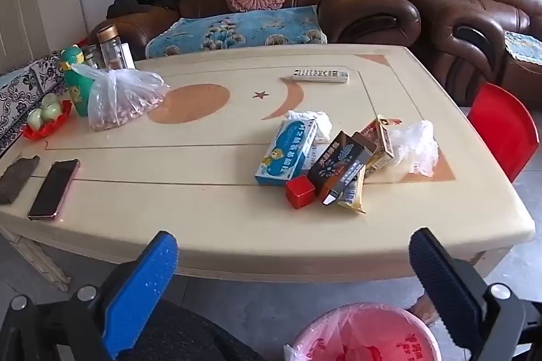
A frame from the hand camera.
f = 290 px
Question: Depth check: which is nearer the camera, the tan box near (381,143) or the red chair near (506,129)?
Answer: The tan box.

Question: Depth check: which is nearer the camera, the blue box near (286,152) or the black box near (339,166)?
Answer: The black box.

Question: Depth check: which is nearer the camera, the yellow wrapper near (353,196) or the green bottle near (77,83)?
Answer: The yellow wrapper.

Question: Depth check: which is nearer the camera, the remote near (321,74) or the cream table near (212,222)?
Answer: The cream table.

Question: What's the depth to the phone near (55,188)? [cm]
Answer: 39.9 cm.

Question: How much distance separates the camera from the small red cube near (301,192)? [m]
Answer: 0.366 m.

